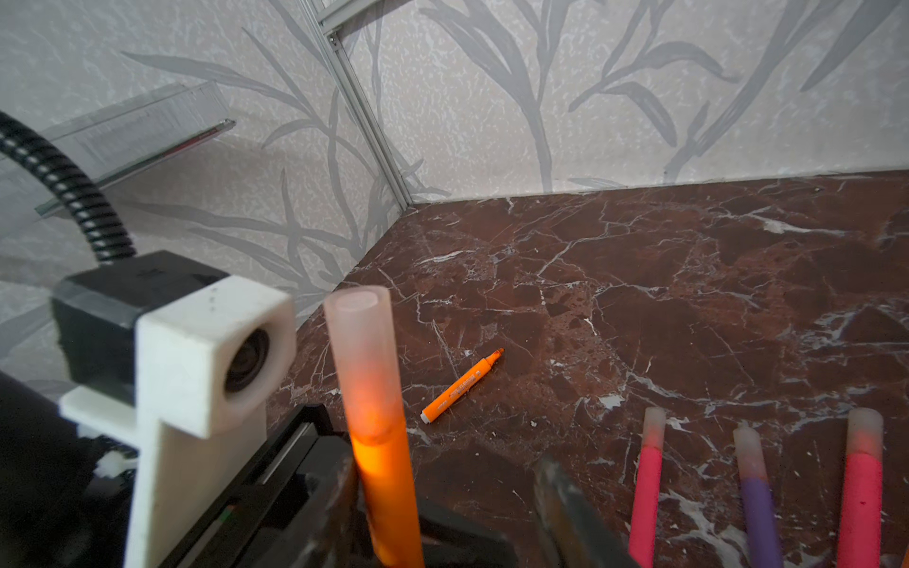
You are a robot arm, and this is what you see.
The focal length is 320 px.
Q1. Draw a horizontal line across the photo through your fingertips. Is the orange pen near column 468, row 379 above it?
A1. yes

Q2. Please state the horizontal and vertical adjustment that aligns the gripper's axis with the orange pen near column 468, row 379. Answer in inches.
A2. 1.4 inches right, 6.9 inches down

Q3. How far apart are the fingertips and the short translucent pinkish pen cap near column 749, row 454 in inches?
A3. 11.0 inches

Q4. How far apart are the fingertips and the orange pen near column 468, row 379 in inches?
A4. 11.4 inches

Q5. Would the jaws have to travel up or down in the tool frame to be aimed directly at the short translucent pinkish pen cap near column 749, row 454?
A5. down

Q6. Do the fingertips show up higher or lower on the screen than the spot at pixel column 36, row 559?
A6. higher

